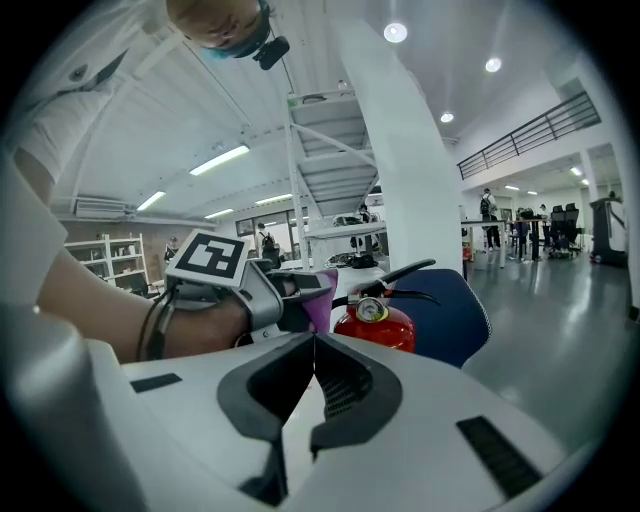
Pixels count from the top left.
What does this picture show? A fisheye view from a gripper shows a person's arm with a marker-topped device at the hand, beside a red fire extinguisher in a large bright workspace.
Which is farther away in this picture, the fire extinguisher located at x=385, y=324 or the point at x=407, y=135? Format: JSON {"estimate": "point at x=407, y=135"}
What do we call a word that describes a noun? A word that describes a noun is called an adjective.
So how far away from us is the point at x=329, y=134 in this picture? Report lengths in centimeters. Format: JSON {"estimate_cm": 103.2}
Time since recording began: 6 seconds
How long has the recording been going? 6 seconds
From where the camera is, is the point at x=189, y=179 the more distant one compared to the point at x=324, y=150? Format: JSON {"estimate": true}
The fire extinguisher located at x=385, y=324 to the point at x=307, y=298, how far? Report lengths in centimeters. Format: JSON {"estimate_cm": 10.8}
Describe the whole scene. A person in a white top leans over from the left, with a device carrying a black and white square marker at their hand, next to something purple and a red fire extinguisher with a gauge. Dark gripper jaws sit at the bottom of the view. Behind them is a large white room with shelves, ceiling lights, an upper level with a dark railing, and several people in the distance.
